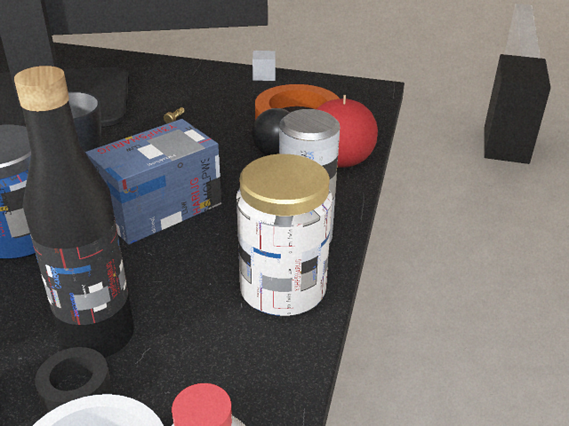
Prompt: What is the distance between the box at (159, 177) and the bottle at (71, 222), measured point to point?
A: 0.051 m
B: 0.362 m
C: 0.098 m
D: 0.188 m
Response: D

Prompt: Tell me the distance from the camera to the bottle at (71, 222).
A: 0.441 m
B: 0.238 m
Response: A

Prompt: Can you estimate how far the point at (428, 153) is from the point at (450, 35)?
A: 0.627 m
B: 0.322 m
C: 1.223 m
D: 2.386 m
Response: C

